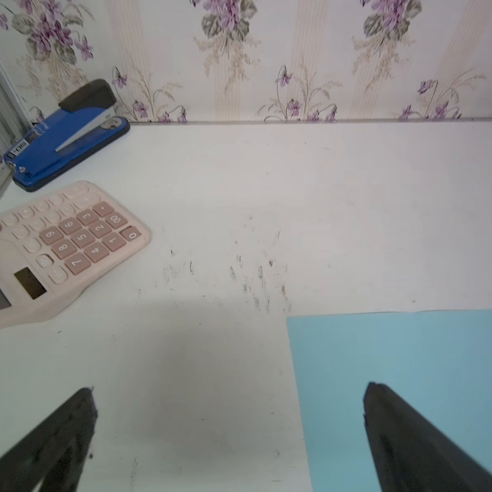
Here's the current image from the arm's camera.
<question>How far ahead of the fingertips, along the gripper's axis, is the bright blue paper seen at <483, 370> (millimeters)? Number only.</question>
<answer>79</answer>
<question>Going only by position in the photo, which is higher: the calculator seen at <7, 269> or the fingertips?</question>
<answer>the calculator seen at <7, 269></answer>
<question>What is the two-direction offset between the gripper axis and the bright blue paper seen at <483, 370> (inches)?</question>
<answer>right by 7.2 and down by 3.2</answer>
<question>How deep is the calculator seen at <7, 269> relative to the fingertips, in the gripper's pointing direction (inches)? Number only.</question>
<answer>5.1</answer>
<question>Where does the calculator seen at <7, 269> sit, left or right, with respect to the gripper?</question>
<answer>left</answer>
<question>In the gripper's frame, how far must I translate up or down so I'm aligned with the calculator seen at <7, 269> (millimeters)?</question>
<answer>down by 31</answer>
